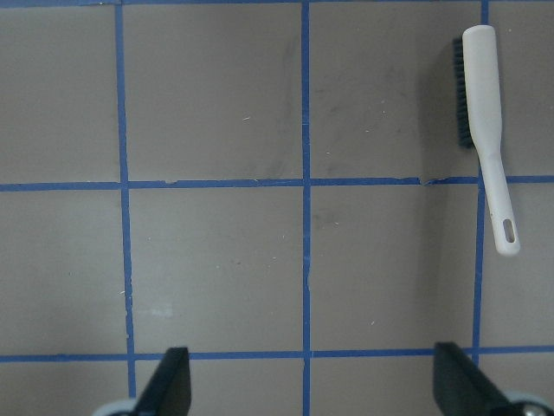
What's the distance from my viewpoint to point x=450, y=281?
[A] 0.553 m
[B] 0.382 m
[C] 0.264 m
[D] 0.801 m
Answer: [A] 0.553 m
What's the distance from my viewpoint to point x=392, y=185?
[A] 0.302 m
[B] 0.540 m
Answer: [B] 0.540 m
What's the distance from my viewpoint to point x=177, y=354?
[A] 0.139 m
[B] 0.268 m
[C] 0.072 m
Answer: [A] 0.139 m
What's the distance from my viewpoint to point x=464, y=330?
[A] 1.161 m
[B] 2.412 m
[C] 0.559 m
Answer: [C] 0.559 m
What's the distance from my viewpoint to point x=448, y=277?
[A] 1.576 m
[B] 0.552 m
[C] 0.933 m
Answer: [B] 0.552 m
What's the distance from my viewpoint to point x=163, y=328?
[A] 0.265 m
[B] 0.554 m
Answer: [B] 0.554 m
